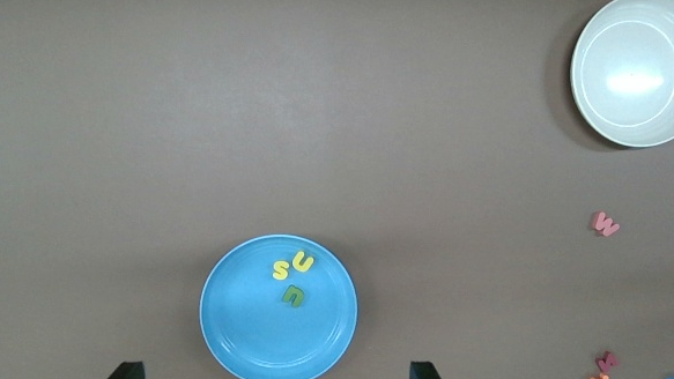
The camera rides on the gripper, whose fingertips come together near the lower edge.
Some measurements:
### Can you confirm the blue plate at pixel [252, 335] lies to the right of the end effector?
No.

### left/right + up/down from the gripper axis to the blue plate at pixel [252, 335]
It's 6.2 centimeters left and 14.8 centimeters down in the gripper's frame.

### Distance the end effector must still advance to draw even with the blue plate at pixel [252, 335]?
Looks like 40.6 centimeters.

